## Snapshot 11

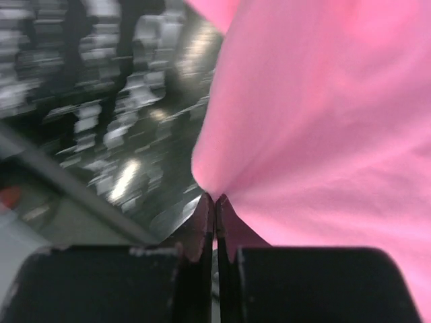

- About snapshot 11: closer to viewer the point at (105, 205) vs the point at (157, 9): point at (157, 9)
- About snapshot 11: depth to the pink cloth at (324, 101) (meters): 0.187
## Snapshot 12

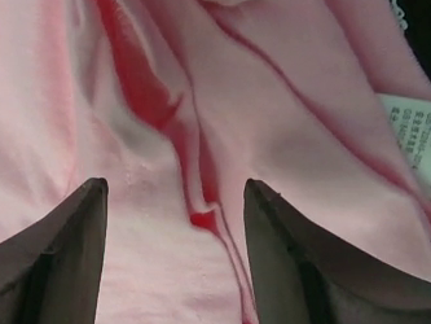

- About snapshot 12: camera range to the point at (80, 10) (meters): 0.119
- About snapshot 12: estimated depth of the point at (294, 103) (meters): 0.133
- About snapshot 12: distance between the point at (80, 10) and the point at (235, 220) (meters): 0.089
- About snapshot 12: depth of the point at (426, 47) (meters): 0.120
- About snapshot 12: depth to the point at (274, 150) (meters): 0.146
